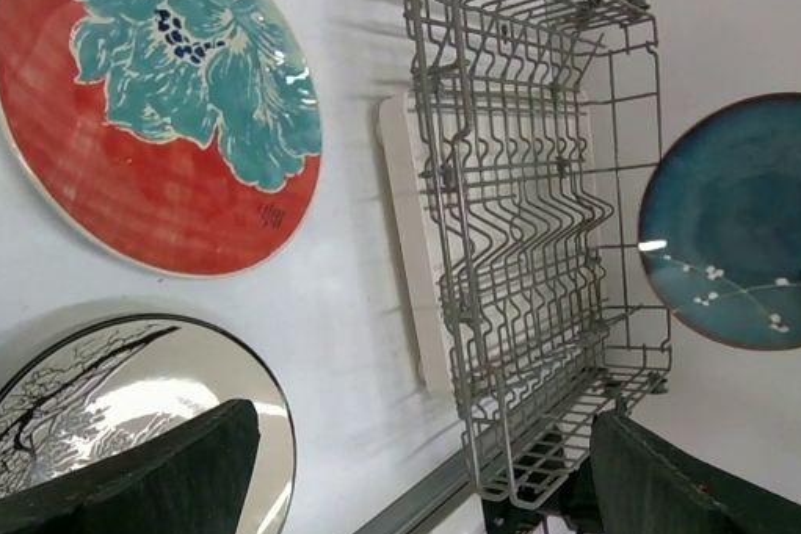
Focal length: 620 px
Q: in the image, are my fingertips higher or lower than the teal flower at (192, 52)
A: lower
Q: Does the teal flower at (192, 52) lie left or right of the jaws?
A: left
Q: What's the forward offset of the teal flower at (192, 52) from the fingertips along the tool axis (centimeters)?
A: 31.7 cm
